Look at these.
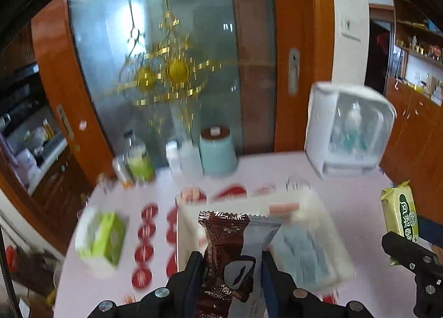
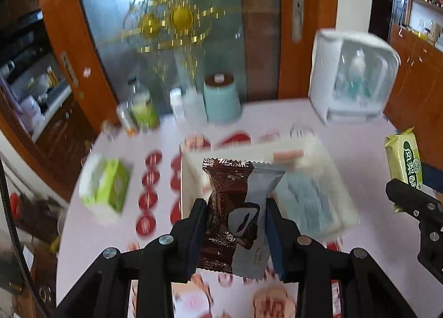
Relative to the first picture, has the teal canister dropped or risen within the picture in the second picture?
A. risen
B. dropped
A.
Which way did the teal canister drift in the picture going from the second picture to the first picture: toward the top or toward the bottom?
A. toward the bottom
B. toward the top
A.
